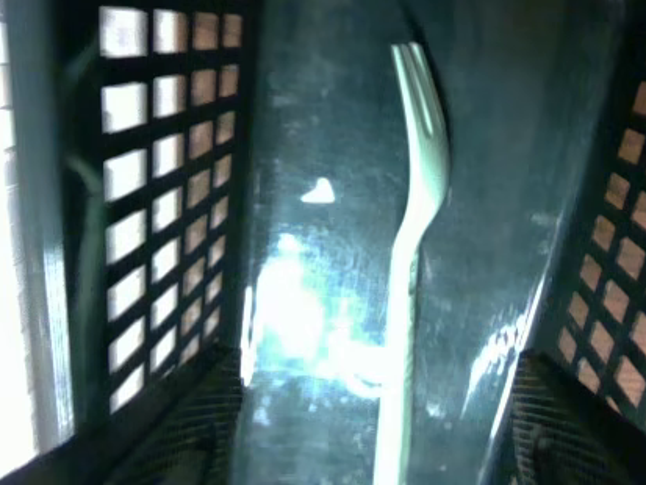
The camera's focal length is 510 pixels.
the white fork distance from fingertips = 8.2 centimeters
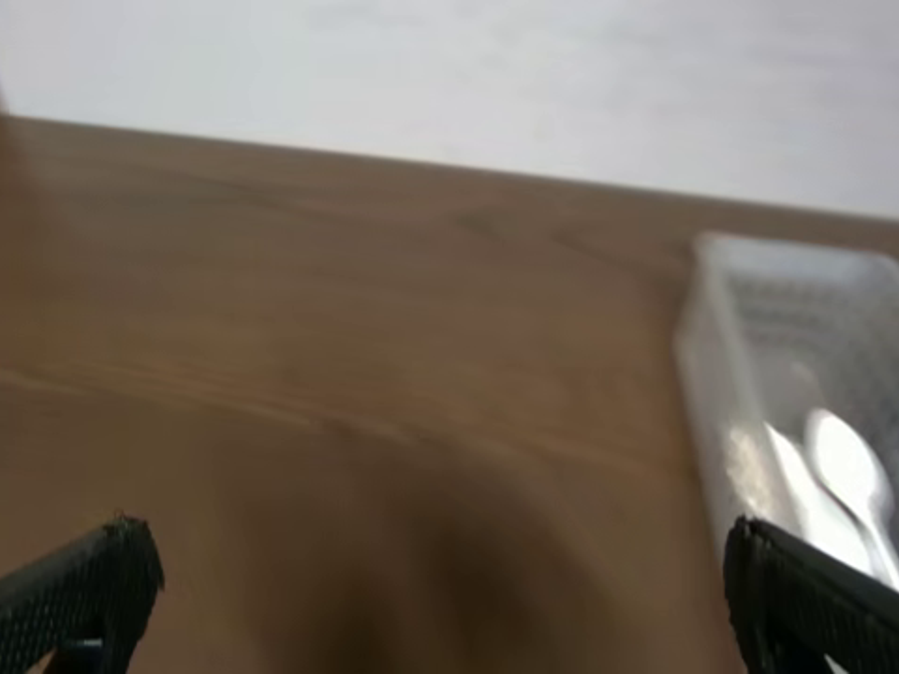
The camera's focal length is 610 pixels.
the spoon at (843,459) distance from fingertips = 37.0 centimeters
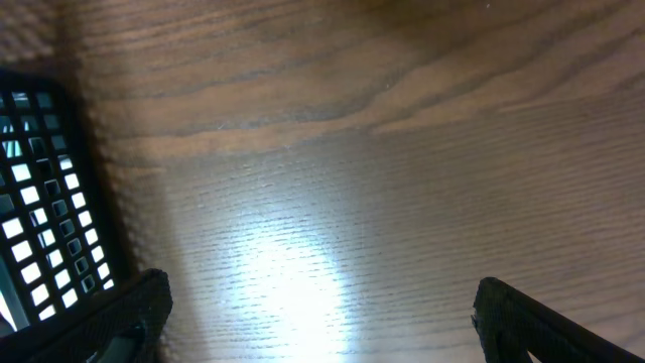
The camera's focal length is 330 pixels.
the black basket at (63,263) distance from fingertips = 16.7 centimeters
